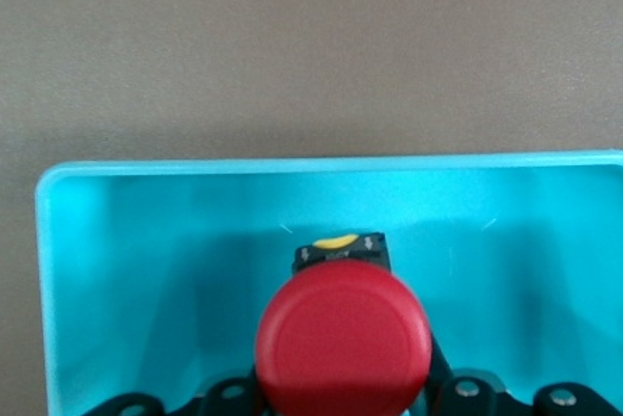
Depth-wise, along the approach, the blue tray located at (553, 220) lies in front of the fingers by 2 cm.
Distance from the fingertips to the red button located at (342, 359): 5 cm.
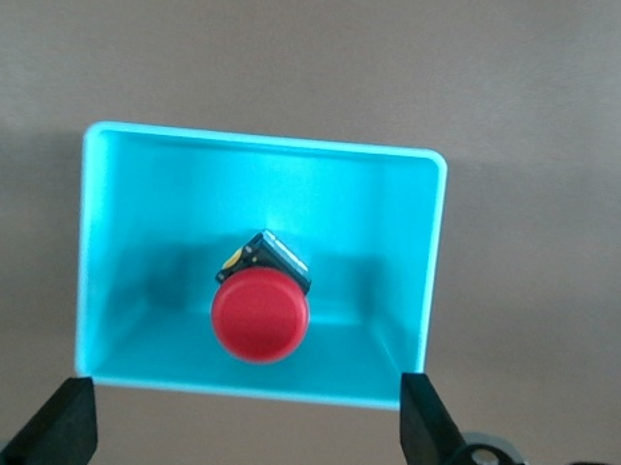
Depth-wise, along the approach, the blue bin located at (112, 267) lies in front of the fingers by 7 cm.
